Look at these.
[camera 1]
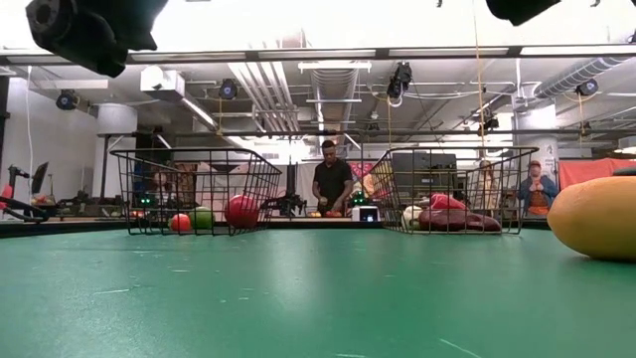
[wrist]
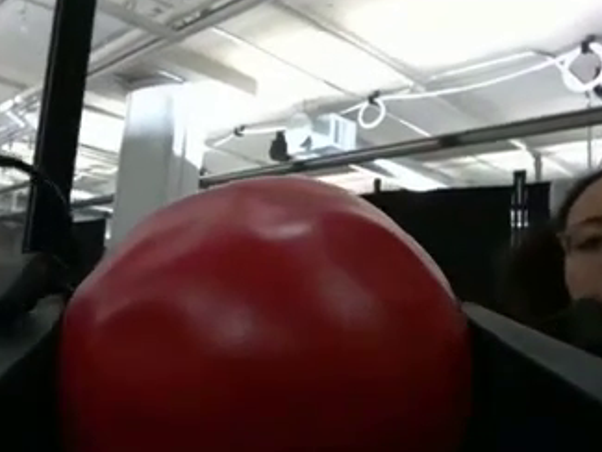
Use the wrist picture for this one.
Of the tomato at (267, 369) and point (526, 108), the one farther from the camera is point (526, 108).
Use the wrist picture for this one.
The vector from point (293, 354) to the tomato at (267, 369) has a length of 0.4 cm.
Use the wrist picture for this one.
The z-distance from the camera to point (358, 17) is 318.0 cm.
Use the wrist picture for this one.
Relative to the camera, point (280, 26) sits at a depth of 329.5 cm.
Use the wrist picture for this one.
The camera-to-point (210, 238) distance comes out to 8.6 cm.
